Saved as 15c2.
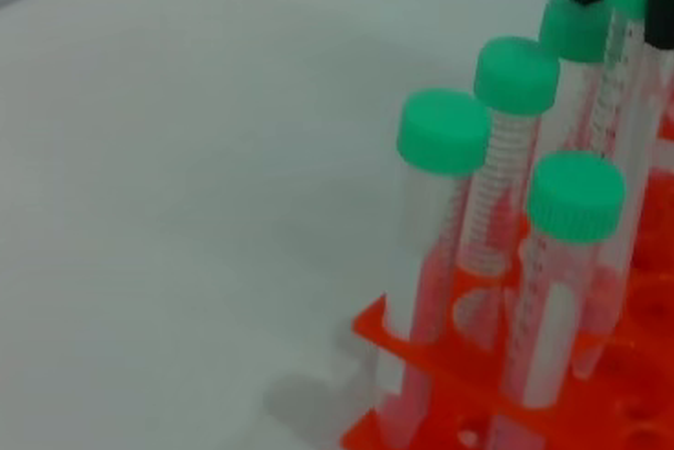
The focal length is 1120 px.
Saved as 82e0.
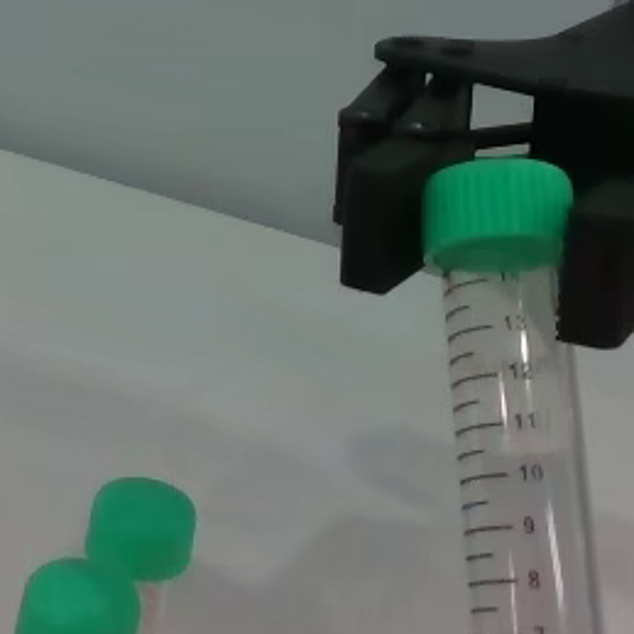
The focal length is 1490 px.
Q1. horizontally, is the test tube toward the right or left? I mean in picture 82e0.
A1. left

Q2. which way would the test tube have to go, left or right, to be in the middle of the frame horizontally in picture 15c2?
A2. left

